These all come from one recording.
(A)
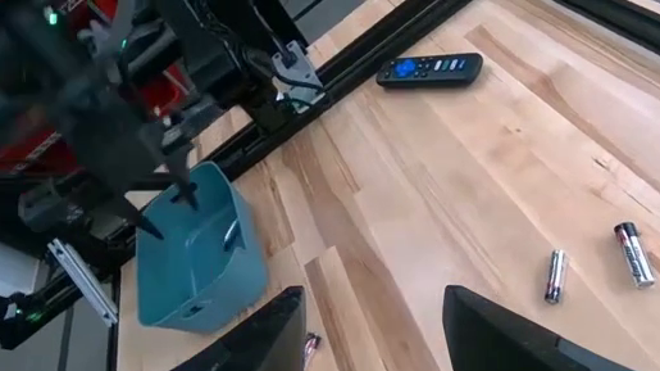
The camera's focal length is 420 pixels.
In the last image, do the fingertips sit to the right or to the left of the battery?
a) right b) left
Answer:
b)
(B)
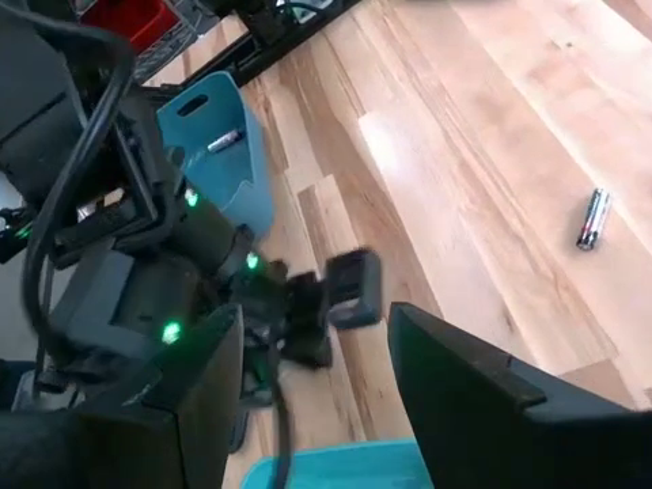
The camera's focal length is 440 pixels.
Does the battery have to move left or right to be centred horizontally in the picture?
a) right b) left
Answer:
b)
